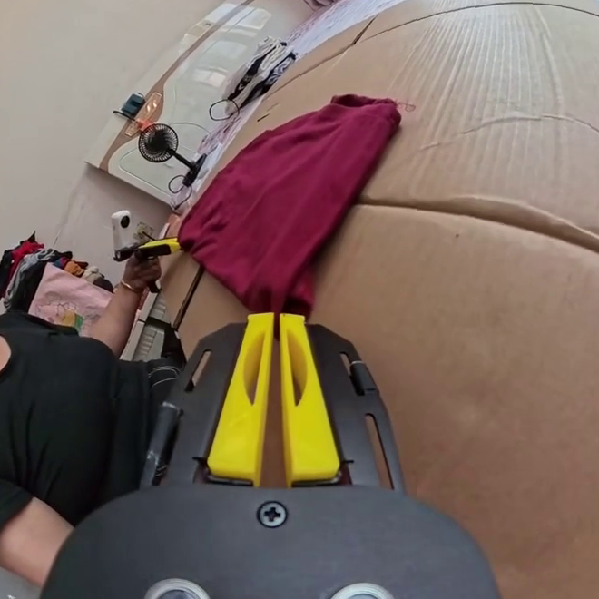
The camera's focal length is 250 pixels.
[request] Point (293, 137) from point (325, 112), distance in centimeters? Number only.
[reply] 8.9
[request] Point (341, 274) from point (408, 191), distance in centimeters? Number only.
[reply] 11.3
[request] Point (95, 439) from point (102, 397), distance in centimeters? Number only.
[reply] 9.2
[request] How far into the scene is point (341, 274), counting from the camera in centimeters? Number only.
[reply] 26.5
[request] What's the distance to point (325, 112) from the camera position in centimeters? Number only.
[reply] 40.5
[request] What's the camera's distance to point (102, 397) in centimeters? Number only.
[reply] 38.1
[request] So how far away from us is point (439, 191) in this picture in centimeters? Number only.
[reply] 21.6
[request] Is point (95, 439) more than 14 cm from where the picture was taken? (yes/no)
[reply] yes
